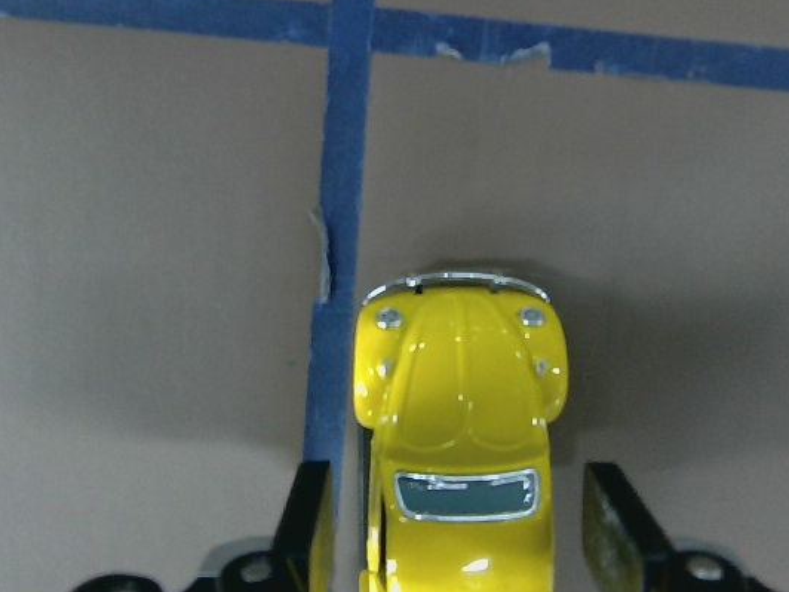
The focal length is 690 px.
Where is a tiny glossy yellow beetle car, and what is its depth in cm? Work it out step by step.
Pixel: (460, 361)
Endpoints: (371, 438), (547, 438)
Span in the image = 547 - 371 = 176 px
Actual span: about 3.7 cm
Distance from the camera = focal length * actual span / span in the image = 690 * 3.7 / 176 = 14.5 cm
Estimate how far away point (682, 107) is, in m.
0.17
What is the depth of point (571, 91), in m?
0.16
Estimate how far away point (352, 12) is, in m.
0.16
